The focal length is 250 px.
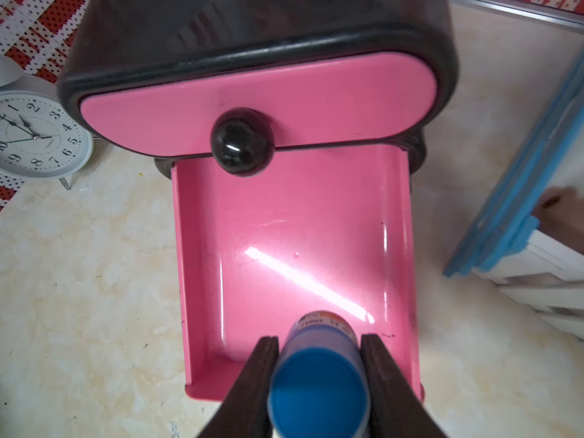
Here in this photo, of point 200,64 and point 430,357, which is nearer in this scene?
point 200,64

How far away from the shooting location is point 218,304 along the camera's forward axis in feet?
0.71

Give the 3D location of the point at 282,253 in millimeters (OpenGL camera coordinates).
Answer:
(-6, -26, -203)

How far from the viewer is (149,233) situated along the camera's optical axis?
32.5 cm

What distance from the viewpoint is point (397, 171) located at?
154 millimetres

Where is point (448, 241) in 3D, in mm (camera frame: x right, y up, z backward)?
(150, -20, -221)

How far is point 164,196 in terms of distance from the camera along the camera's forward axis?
0.33 m

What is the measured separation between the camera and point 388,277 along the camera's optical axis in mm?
181

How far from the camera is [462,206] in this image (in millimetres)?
225

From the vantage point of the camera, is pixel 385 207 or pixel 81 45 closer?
pixel 81 45

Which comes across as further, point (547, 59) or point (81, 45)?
point (547, 59)

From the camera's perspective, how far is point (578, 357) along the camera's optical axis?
0.564ft

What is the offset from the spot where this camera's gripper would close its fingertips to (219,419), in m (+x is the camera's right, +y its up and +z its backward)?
(-0.027, 0.005, 0.034)

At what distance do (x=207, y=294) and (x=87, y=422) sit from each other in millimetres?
207

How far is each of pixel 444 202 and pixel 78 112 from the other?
27.9 cm

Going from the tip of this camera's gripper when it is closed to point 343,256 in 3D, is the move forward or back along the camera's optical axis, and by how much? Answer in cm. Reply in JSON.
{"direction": "forward", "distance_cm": 9.5}

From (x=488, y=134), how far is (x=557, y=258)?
6.75 inches

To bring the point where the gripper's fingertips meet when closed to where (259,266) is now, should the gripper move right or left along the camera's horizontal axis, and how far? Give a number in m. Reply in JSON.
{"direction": "left", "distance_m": 0.036}

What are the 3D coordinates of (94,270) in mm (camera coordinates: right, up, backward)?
(-243, -59, -333)

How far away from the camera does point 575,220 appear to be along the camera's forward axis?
0.14 m

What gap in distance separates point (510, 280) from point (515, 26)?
283 millimetres

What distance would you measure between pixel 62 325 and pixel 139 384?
0.434 ft

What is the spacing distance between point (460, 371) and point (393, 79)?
221 millimetres

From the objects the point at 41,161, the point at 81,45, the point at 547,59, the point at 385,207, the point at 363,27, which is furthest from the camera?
the point at 41,161

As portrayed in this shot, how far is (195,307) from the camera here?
20.5 cm

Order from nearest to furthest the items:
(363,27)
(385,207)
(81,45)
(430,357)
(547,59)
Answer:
1. (363,27)
2. (81,45)
3. (385,207)
4. (430,357)
5. (547,59)

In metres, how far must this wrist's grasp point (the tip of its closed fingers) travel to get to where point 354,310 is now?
0.10
